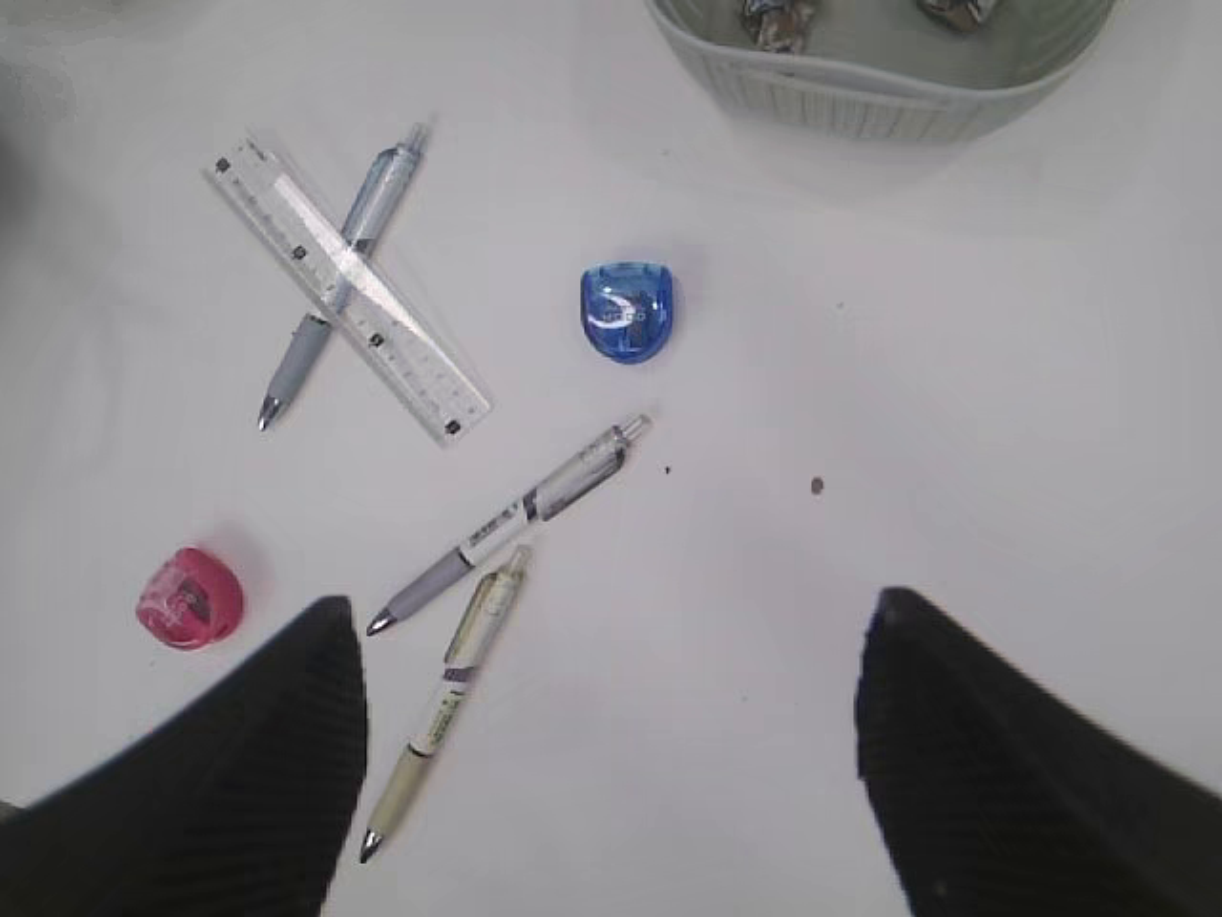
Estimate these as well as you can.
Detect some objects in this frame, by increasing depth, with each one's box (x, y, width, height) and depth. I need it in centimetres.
1. gray plastic bin: [645, 0, 470, 143], 37.1 cm
2. blue pencil sharpener: [580, 262, 94, 103], 37.2 cm
3. gray pen: [367, 415, 284, 221], 38.2 cm
4. beige pen: [359, 546, 172, 318], 38.8 cm
5. pink pencil sharpener: [136, 546, 108, 104], 40.4 cm
6. gray pen: [258, 124, 170, 306], 40.5 cm
7. clear plastic ruler: [206, 138, 287, 307], 40.9 cm

